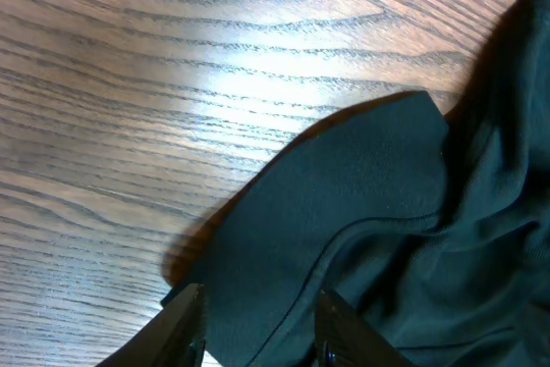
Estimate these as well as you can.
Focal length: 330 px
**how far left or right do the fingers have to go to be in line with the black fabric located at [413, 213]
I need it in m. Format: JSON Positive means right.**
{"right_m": 0.080}

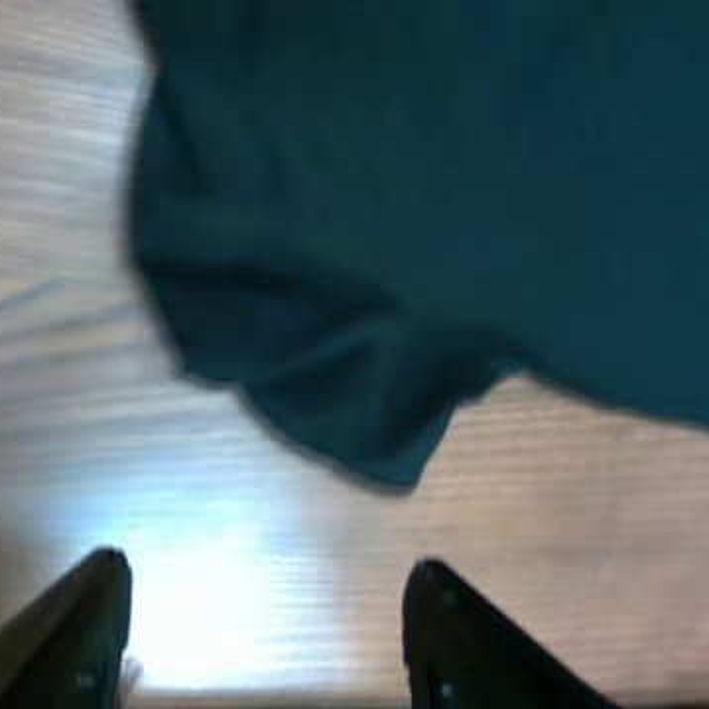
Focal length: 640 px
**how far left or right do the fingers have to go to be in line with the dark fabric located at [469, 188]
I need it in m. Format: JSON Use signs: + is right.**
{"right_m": 0.091}

